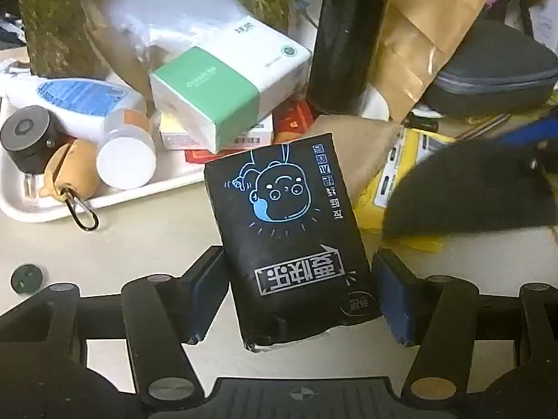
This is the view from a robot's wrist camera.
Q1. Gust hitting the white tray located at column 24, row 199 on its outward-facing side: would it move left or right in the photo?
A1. right

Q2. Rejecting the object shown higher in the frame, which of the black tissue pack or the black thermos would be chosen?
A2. the black tissue pack

